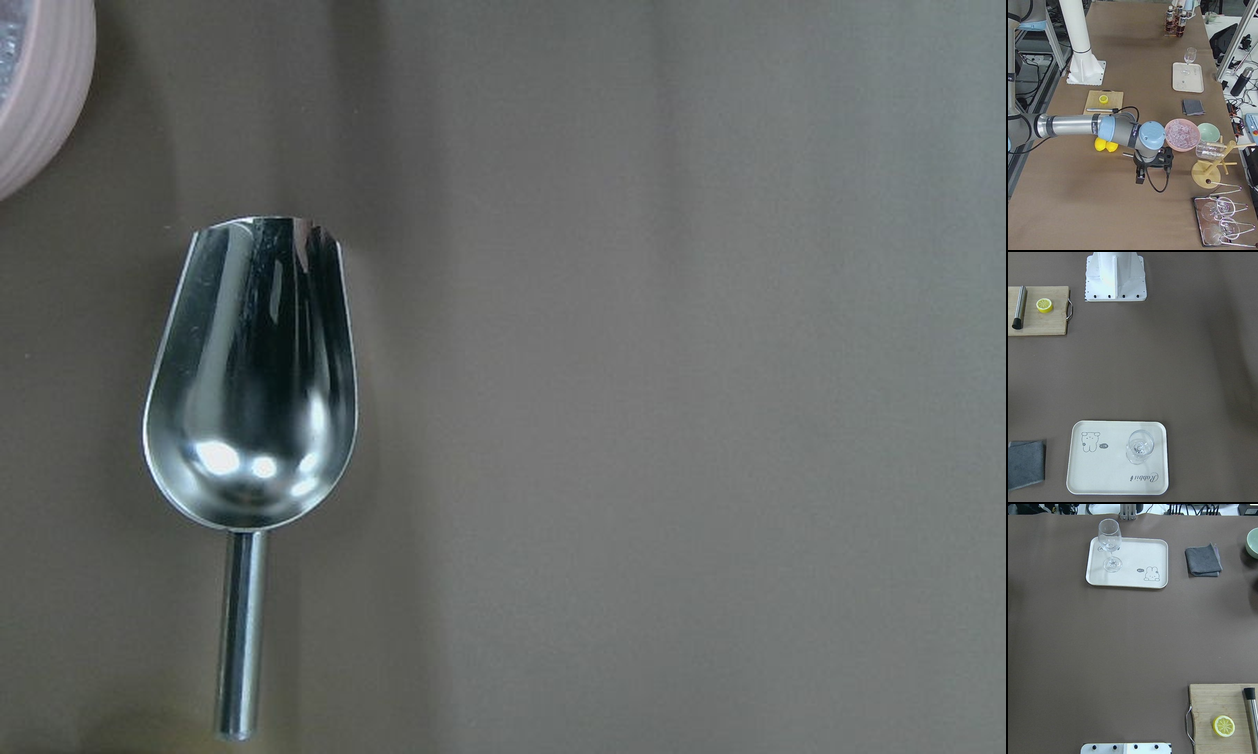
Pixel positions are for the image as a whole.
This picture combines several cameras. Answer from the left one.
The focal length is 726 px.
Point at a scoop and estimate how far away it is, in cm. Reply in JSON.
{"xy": [252, 393], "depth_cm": 33.8}
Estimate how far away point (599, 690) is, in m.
0.38
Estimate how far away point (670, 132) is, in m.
0.35
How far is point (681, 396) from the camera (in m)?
0.36
